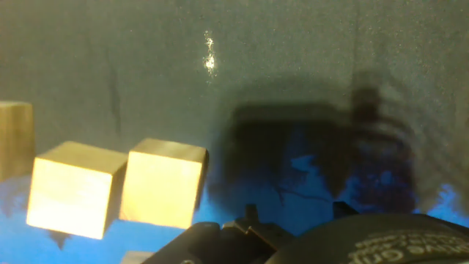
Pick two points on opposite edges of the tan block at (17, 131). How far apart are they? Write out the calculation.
Physical size: about 6.4 cm
Opposite edges: (17, 102), (17, 175)
Apparent size = 175 - 102 = 73 px
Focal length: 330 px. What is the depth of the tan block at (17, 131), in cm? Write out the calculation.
Distance = focal length * physical size / apparent size = 330 * 6.4 / 73 = 28.9 cm
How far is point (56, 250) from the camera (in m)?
0.334
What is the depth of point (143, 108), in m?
0.317
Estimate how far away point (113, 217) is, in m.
0.297
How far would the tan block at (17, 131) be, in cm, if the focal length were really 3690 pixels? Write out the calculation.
Distance = focal length * physical size / apparent size = 3690 * 6.4 / 73 = 323.5 cm
